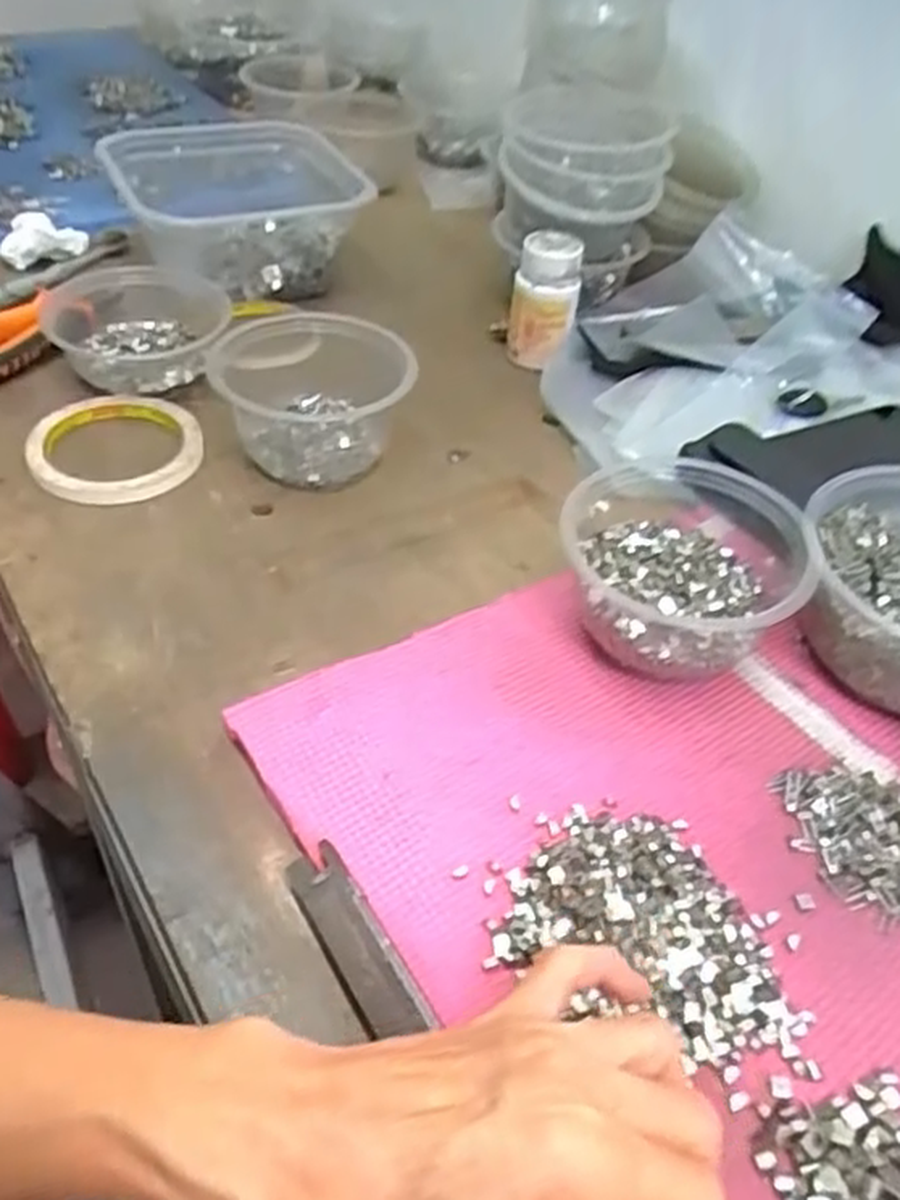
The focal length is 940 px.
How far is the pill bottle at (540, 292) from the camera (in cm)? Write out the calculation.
Endpoints: (556, 231), (533, 371)
Real size ≈ 9.7 cm
Apparent size = √((556 − 533)² + (371 − 231)²) = 142 px
Depth = focal length × real size / apparent size = 940 × 9.7 / 142 = 64.2 cm
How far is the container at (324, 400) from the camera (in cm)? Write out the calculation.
Endpoints: (206, 377), (418, 377)
Real size ≈ 12.9 cm
Apparent size = 418 − 206 = 212 px
Depth = focal length × real size / apparent size = 940 × 12.9 / 212 = 57.2 cm
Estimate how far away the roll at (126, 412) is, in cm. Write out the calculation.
Endpoints: (24, 451), (204, 451)
Real size ≈ 10.6 cm
Apparent size = 204 − 24 = 180 px
Depth = focal length × real size / apparent size = 940 × 10.6 / 180 = 55.4 cm
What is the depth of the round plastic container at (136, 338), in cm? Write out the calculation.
Endpoints: (40, 320), (231, 320)
Real size ≈ 12.7 cm
Apparent size = 231 − 40 = 191 px
Depth = focal length × real size / apparent size = 940 × 12.7 / 191 = 62.5 cm
